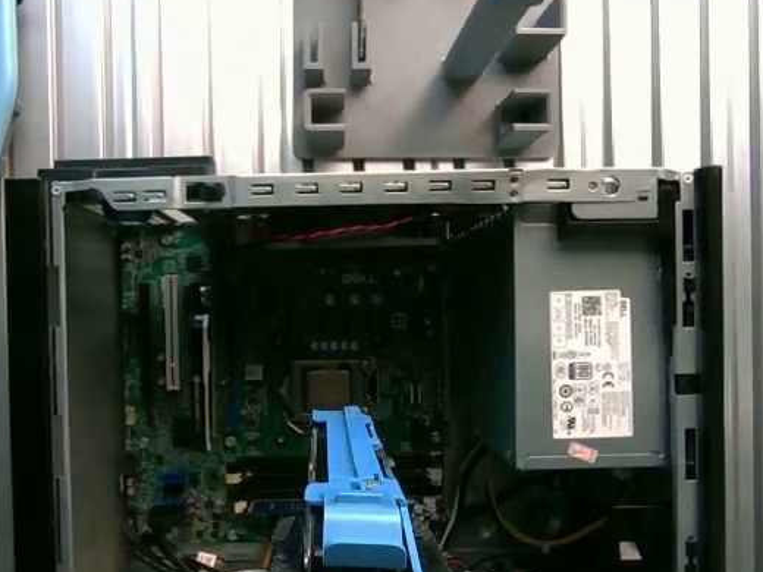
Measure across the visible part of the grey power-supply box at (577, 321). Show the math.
True span ≈ 12.1 cm
Edge pixels: (572, 467), (581, 235)
Apparent span = √((581 - 572)² + (467 - 235)²) = 232 px
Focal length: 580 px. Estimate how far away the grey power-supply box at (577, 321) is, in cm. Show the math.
Distance from the camera = focal length · true span / apparent span = 580 · 12.1 / 232 = 30.2 cm
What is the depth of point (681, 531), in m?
0.293
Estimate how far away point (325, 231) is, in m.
0.300
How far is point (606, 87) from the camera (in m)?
0.455
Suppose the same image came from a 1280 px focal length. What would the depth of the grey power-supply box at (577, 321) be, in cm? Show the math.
Distance from the camera = focal length · true span / apparent span = 1280 · 12.1 / 232 = 66.8 cm
